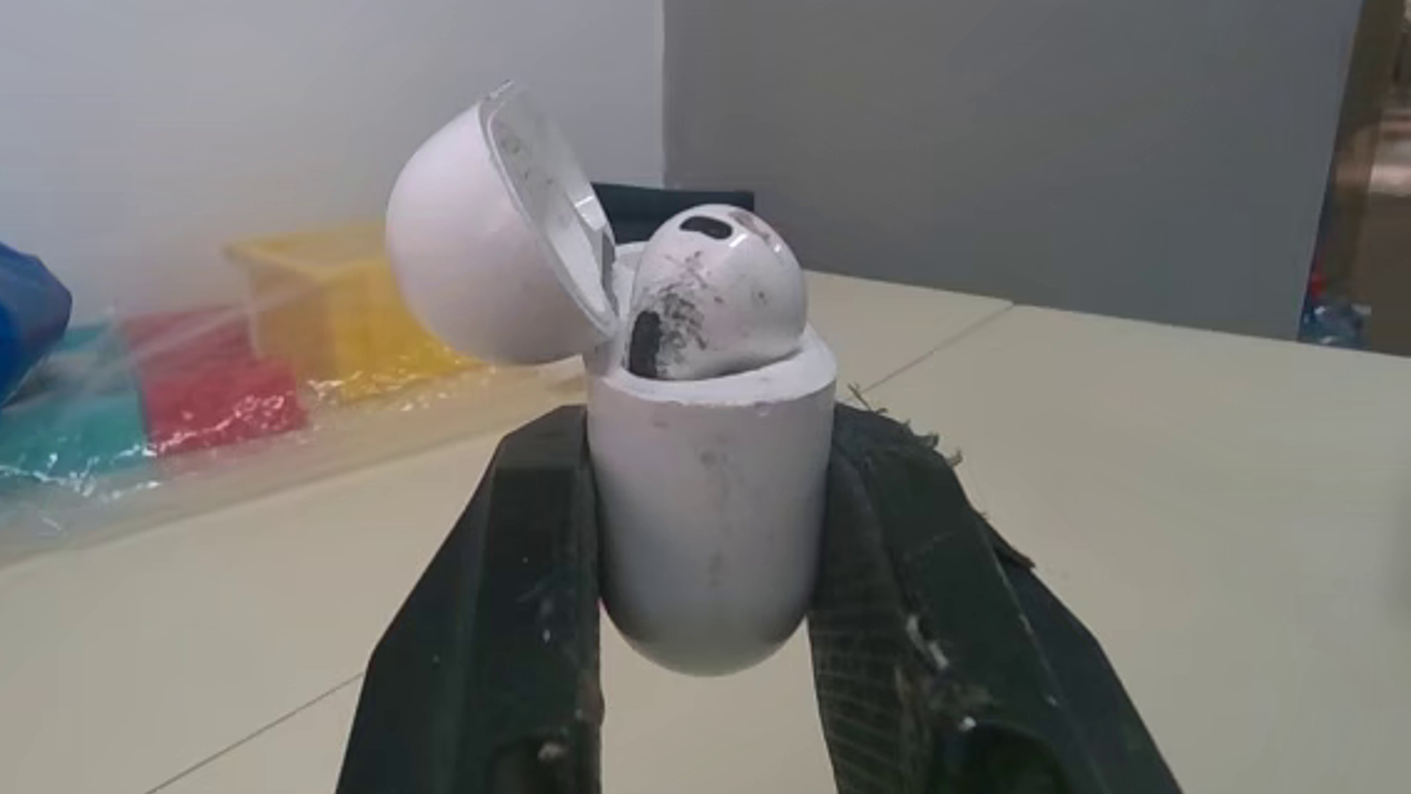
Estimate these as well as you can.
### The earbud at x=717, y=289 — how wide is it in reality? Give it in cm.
1.4 centimetres

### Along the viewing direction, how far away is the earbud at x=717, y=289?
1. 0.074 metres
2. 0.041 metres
1

